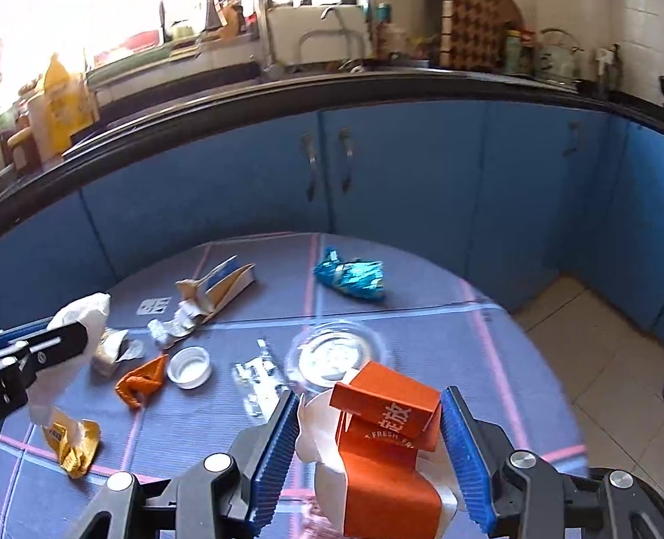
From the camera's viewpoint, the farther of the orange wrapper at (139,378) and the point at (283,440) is the orange wrapper at (139,378).
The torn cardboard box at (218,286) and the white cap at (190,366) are 9 centimetres apart.
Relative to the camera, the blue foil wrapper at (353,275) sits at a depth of 34 centimetres.
